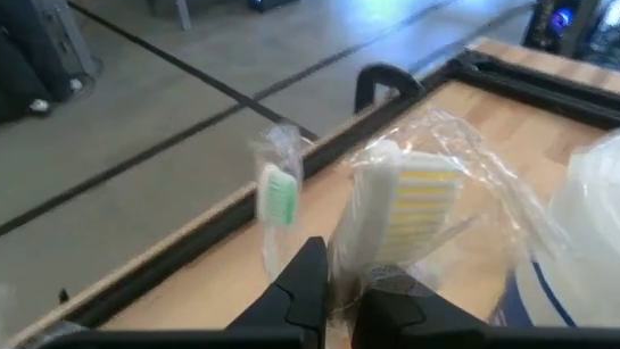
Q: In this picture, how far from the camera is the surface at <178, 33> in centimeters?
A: 324 centimetres from the camera.
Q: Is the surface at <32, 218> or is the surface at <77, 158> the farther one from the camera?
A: The surface at <77, 158> is farther.
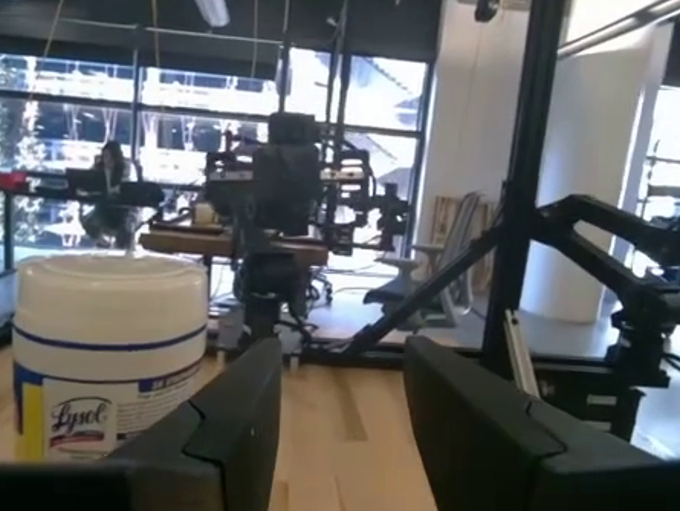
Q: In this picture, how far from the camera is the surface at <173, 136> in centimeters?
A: 451 centimetres from the camera.
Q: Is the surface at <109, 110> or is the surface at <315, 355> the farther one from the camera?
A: The surface at <109, 110> is farther.
